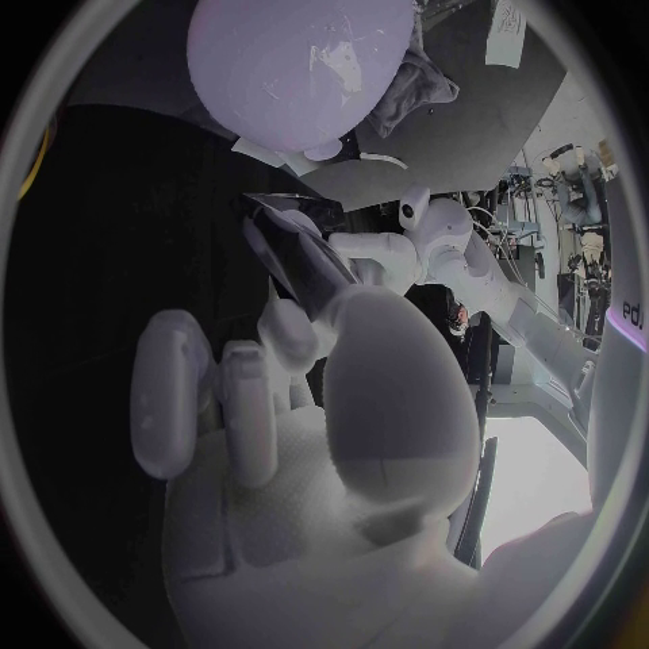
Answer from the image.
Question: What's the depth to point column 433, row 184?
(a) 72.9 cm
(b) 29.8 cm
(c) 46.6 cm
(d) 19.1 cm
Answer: (c) 46.6 cm

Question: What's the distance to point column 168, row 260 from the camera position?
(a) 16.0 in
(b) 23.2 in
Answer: (a) 16.0 in

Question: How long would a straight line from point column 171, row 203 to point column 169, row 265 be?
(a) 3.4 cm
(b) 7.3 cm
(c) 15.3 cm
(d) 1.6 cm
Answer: (c) 15.3 cm

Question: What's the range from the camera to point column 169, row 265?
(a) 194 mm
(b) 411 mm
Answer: (b) 411 mm

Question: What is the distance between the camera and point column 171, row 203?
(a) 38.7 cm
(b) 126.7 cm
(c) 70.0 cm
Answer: (a) 38.7 cm

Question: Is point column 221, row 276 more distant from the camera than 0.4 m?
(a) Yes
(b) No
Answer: (a) Yes

